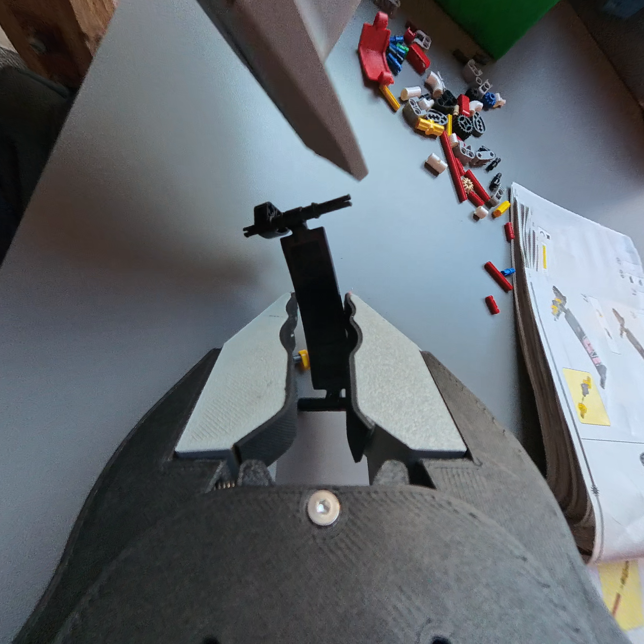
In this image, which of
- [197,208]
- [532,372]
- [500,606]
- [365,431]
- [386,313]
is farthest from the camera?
[532,372]

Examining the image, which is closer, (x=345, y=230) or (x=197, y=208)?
(x=197, y=208)

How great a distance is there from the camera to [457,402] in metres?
0.076

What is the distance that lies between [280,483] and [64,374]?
0.114 metres

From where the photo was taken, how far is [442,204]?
0.221 metres

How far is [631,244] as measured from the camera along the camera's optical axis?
0.306m

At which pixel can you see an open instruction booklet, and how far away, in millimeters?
(575, 313), 232 millimeters

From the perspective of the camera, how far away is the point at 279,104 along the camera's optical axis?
92 mm

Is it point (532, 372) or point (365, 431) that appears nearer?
point (365, 431)

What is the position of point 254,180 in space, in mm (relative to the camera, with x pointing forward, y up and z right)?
(169, 88, -42)

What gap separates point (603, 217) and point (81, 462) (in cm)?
48.9

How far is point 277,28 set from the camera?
7.2cm

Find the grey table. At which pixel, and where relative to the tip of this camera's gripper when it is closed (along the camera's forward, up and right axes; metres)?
[139, 244], offset (-0.012, 0.027, -0.094)

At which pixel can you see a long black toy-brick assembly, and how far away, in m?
[313,278], 0.136 m

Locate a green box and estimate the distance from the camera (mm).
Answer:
[494,24], 257 mm

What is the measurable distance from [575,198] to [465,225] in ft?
0.562

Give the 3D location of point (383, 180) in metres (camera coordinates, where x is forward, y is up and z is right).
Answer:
(0.204, 0.107, 0.047)

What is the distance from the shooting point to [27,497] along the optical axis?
110mm

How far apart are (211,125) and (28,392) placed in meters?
0.168

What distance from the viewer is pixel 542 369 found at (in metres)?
0.201

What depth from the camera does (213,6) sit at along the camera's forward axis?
86mm
